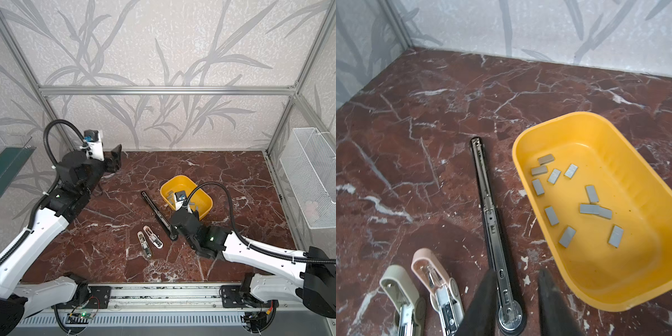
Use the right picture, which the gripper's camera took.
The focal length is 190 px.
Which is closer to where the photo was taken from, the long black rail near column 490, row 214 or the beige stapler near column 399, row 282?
Pretty sure it's the beige stapler.
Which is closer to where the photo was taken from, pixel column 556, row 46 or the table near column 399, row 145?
Pretty sure it's the table near column 399, row 145.
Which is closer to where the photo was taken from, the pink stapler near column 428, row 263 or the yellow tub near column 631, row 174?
Pretty sure it's the pink stapler.
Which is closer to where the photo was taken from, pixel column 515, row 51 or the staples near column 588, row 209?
Pretty sure it's the staples near column 588, row 209.
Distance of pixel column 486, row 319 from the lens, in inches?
2.5 inches.
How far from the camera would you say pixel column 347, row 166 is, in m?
Roughly 0.415 metres from the viewpoint.
